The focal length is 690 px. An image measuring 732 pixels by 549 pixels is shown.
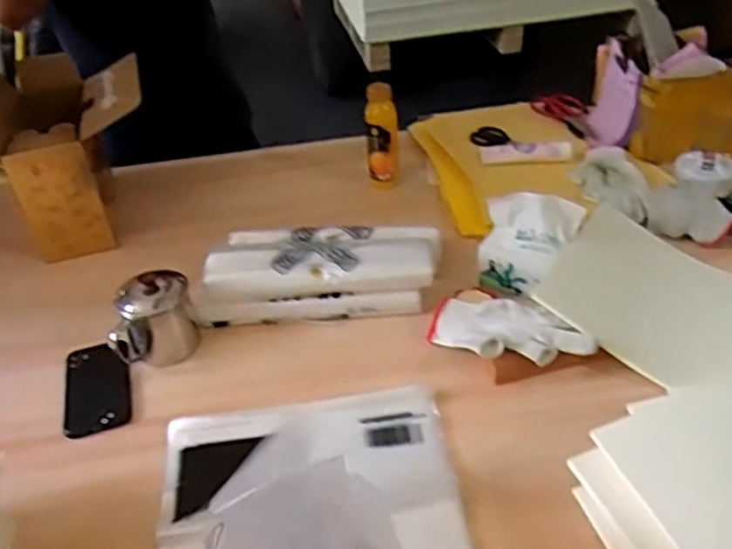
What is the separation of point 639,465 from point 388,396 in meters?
0.28

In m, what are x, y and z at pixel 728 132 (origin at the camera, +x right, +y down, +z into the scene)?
(0.583, -0.229, 1.108)

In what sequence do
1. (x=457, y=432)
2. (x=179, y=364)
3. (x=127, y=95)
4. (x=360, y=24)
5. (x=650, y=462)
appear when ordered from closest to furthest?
(x=650, y=462)
(x=457, y=432)
(x=179, y=364)
(x=127, y=95)
(x=360, y=24)

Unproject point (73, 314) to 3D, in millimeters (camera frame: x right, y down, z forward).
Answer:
(-433, 59, 1018)

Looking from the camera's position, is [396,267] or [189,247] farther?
[189,247]

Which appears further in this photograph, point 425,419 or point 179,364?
point 179,364

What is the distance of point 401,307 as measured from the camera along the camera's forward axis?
896 millimetres

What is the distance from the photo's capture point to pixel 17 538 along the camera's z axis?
25.31 inches

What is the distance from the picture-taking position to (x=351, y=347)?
86.2 cm

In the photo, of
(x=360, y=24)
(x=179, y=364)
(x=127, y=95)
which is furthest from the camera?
(x=360, y=24)

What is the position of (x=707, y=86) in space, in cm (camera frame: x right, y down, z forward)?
(52.9, -29.1, 106.7)

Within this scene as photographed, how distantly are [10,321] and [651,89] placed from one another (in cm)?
102.9

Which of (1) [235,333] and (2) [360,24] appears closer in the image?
(1) [235,333]

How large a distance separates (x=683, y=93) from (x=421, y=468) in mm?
747

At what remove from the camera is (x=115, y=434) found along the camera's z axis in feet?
2.52

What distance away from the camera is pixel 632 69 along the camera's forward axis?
3.642ft

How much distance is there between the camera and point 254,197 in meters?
1.15

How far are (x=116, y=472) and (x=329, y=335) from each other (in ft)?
0.98

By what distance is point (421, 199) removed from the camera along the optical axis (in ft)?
3.66

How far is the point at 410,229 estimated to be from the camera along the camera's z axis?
962 millimetres

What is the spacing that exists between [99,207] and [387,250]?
48.0cm

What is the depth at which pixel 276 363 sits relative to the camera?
855 mm

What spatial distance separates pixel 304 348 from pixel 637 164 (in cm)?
63.0
